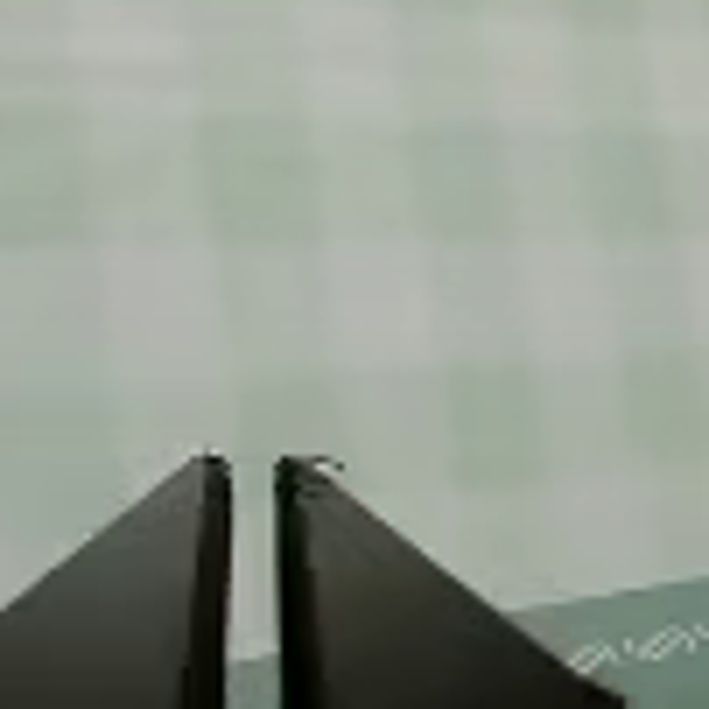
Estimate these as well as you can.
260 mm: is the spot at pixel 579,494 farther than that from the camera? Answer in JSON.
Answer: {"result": true}
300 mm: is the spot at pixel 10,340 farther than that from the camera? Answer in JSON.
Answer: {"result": true}
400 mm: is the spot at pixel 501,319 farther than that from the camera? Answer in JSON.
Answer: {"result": true}
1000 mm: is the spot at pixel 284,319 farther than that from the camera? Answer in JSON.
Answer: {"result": false}
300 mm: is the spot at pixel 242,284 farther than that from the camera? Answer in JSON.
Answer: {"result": true}
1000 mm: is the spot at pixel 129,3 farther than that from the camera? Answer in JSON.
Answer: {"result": false}
